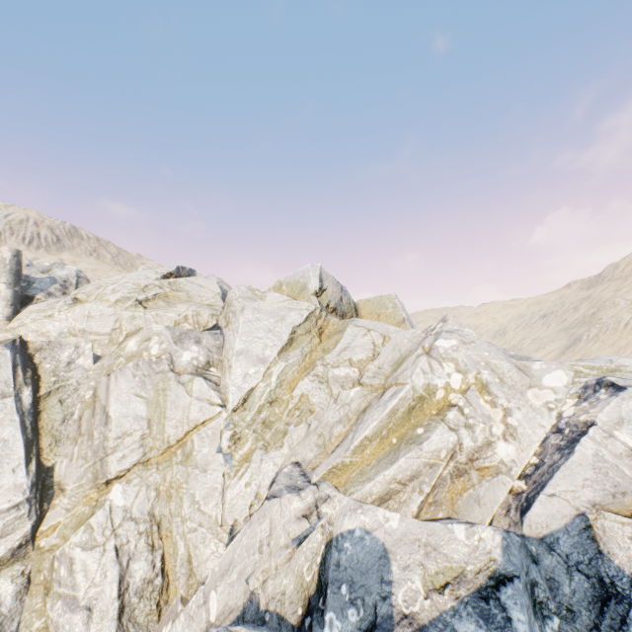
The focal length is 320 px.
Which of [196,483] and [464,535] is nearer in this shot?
[464,535]

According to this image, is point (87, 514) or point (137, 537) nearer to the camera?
point (137, 537)

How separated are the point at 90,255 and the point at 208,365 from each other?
80.8m

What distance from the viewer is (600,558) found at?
634 centimetres

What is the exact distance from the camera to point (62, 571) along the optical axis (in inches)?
484

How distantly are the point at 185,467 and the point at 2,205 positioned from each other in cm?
9851

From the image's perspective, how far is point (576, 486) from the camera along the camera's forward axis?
23.8ft

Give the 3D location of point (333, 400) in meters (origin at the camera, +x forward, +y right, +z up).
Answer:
(13.75, 0.75, -3.67)

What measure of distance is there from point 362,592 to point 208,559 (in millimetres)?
7502

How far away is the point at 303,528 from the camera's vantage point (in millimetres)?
8516

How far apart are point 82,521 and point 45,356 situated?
9.94 m

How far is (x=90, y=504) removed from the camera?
45.1 ft

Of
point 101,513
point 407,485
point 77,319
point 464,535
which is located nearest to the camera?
point 464,535

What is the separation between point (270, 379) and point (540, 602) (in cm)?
1140

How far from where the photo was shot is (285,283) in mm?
21109

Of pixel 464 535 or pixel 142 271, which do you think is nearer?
pixel 464 535

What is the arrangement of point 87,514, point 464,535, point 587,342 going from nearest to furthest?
point 464,535
point 87,514
point 587,342

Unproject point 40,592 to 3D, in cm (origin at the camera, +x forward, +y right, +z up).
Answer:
(1279, -1113, -1121)

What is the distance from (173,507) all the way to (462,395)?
38.8 ft

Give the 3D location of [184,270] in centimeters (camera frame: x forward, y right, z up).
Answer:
(2897, -1209, 421)

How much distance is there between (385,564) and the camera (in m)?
6.66

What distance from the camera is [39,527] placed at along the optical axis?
14.1m

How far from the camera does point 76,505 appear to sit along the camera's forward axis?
14.0 meters
